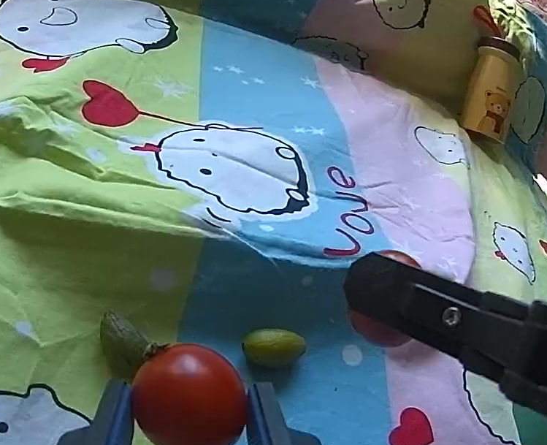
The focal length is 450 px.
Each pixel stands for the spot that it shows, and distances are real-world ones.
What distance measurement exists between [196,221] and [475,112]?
47.1 cm

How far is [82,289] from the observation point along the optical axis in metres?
0.179

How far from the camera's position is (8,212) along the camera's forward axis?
167mm

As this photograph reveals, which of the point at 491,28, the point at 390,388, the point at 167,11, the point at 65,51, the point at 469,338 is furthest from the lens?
the point at 491,28

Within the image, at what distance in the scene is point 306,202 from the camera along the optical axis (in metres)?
0.278

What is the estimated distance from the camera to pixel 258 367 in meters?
0.206

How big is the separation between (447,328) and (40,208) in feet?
0.536

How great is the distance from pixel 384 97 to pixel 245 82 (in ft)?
0.550

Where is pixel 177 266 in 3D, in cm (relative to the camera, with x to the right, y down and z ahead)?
(-4.4, 2.0, 20.1)

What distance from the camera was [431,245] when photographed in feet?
0.970

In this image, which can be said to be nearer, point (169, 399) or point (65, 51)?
point (169, 399)

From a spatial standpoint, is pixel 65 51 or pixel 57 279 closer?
pixel 57 279

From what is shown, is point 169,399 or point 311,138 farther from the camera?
point 311,138

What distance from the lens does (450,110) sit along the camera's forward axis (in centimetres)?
57.7

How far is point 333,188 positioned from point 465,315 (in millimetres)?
214

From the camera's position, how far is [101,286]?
0.184 m

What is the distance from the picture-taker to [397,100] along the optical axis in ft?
1.559

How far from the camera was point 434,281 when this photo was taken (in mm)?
115

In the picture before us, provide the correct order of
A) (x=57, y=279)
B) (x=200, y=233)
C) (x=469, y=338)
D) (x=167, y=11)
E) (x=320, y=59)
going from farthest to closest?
1. (x=320, y=59)
2. (x=167, y=11)
3. (x=200, y=233)
4. (x=57, y=279)
5. (x=469, y=338)

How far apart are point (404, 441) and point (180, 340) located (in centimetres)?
13.1

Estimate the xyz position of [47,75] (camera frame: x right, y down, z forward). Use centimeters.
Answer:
(-14.1, -10.0, 25.3)

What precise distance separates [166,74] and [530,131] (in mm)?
614

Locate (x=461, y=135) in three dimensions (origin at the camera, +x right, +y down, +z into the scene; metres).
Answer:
(0.232, -0.111, 0.512)
